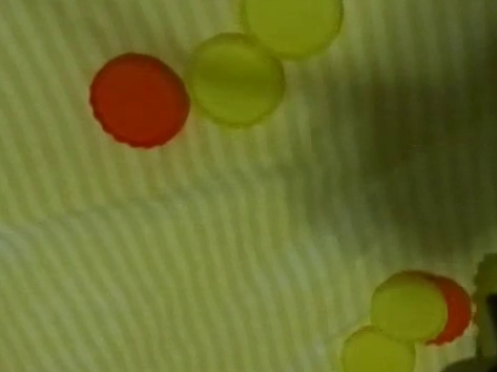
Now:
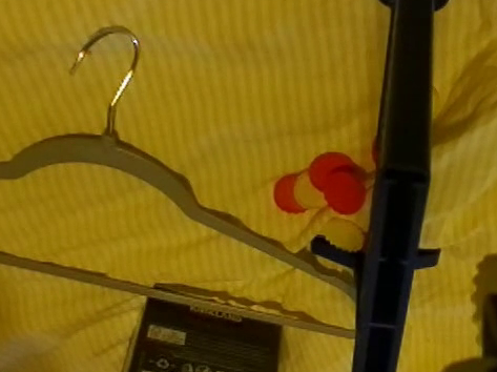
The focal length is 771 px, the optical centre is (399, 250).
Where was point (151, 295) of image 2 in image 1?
out of view
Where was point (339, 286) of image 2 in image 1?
out of view
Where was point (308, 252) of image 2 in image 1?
out of view
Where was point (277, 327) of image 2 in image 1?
out of view
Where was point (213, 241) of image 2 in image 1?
out of view
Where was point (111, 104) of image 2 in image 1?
out of view
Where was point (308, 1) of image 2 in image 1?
out of view
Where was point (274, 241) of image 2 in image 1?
out of view
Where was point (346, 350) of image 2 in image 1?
out of view
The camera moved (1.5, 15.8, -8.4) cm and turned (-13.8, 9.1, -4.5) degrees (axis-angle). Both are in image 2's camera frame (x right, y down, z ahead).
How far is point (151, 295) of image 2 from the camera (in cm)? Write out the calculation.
Match in image 1: out of view, so can't triangulate
Estimated depth: about 60.7 cm
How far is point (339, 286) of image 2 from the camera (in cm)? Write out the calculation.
Match in image 1: out of view, so can't triangulate
Estimated depth: about 60.5 cm
